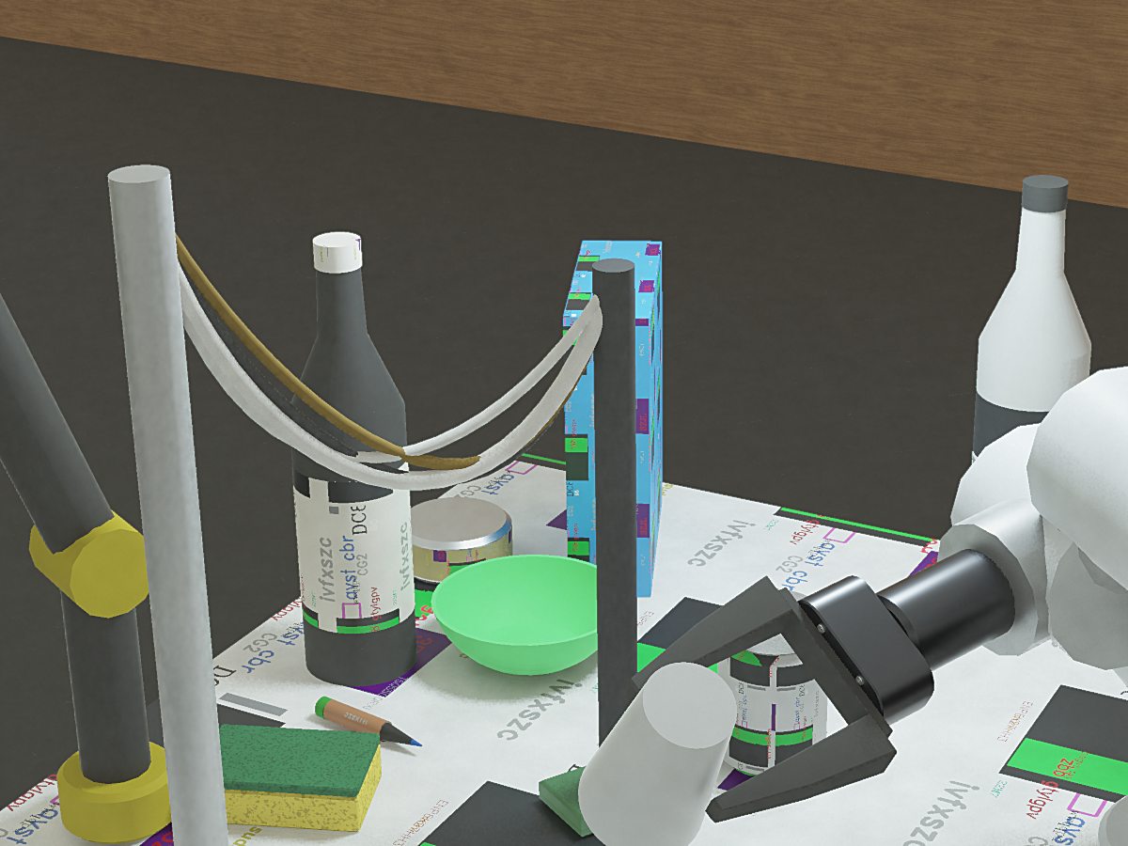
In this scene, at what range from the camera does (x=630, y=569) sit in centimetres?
133.7

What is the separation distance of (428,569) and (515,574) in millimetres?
81

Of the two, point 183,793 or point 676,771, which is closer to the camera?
point 676,771

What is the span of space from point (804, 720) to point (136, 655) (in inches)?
15.87

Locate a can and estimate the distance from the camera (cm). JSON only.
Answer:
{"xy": [457, 536], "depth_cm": 167.1}

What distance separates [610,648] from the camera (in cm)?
135.5

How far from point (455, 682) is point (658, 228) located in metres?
3.537

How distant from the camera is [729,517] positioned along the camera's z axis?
5.817 ft

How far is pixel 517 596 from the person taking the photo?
1619mm

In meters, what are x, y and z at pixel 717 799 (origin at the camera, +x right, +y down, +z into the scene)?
(0.075, 0.185, 1.132)

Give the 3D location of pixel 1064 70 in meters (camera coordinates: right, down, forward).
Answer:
(1.097, -0.774, 5.063)

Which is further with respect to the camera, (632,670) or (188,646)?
(632,670)

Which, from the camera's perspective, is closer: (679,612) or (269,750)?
(269,750)

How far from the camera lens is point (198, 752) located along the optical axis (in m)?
1.222

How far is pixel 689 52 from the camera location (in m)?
5.552

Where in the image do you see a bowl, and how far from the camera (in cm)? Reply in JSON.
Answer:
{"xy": [521, 612], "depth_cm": 161.5}

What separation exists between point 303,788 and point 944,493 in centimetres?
249.6

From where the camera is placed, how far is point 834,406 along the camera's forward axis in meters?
4.087

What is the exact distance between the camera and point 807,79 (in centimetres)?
540.7
